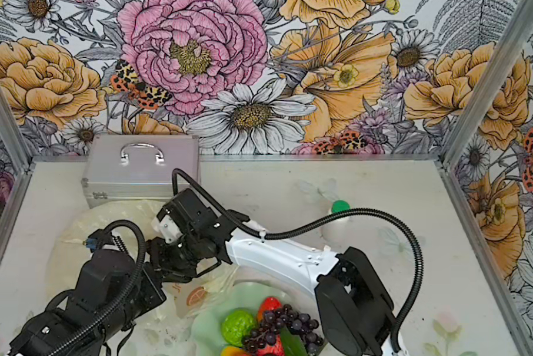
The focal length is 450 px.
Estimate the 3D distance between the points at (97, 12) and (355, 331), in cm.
82.3
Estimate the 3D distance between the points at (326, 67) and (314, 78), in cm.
3.8
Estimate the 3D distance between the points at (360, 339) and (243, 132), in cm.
74.7
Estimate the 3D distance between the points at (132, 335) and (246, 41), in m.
0.70
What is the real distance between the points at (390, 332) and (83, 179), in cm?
70.3
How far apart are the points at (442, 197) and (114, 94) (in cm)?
89.5
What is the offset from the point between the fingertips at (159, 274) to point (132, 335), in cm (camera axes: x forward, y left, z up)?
-12.0, 2.3, -6.9
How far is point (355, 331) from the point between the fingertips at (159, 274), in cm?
34.5
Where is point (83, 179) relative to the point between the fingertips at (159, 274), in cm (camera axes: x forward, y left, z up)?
22.5, 20.1, 17.6
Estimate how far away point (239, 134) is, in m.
1.24
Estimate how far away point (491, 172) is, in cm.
111.5
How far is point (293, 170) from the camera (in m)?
1.22
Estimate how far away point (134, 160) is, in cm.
102.1
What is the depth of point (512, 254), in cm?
102.7
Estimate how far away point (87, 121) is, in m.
1.19
